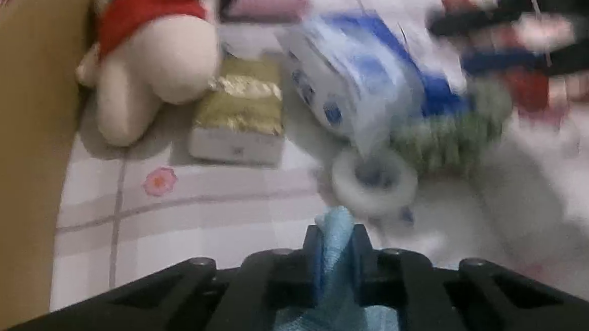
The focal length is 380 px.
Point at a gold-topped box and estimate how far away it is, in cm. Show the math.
Pixel: (240, 117)
Opposite edges: (197, 107), (282, 114)
Size in pixels = √((282 - 197)² + (114 - 107)²) = 85 px
True size ≈ 4.7 cm
Distance = focal length × true size / size in pixels = 380 × 4.7 / 85 = 21.0 cm
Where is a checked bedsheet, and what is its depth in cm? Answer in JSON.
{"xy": [210, 200], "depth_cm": 19.0}
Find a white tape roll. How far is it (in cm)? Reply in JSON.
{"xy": [381, 181], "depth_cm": 20.9}
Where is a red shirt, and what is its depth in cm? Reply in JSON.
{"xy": [149, 2], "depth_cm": 18.0}
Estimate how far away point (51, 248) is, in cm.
15.6
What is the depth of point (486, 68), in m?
0.231
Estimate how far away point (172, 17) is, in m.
0.181
